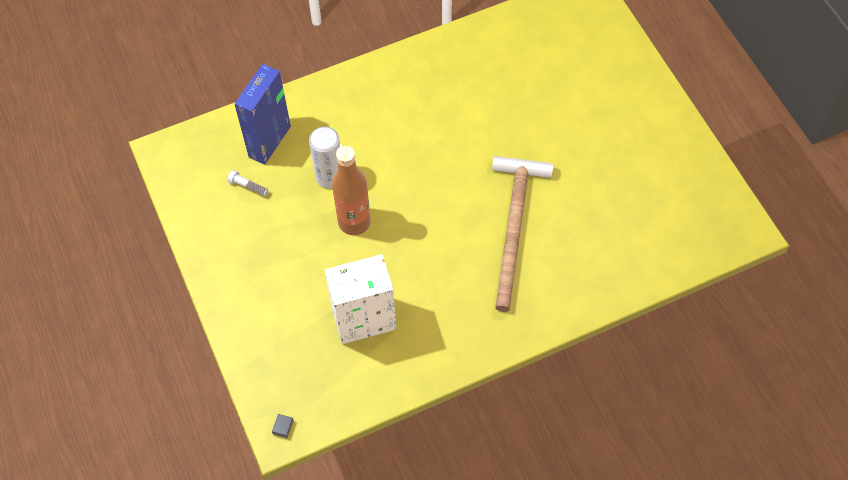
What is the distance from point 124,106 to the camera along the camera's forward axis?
11.074 feet

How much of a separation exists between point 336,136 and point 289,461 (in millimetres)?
565

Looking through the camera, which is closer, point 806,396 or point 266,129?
point 266,129

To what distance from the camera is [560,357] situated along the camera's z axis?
300.9 centimetres

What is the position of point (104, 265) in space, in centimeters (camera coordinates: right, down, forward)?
(-83.8, 6.7, 314.3)

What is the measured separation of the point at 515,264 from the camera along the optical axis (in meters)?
2.11

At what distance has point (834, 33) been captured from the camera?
2983 mm

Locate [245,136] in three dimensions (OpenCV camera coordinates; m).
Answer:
(-0.323, -0.187, 2.168)

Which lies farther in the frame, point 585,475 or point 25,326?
point 25,326

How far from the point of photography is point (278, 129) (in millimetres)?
2217

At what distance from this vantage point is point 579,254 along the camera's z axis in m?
2.14

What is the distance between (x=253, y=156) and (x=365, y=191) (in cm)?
28.2

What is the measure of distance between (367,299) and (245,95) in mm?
439

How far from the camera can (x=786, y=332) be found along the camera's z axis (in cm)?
303.3

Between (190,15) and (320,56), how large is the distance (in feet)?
1.37

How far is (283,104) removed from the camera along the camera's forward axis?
219.0cm

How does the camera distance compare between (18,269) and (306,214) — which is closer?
(306,214)

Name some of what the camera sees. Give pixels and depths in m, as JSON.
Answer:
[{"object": "bottle", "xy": [350, 194], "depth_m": 2.033}, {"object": "can", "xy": [324, 154], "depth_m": 2.096}]
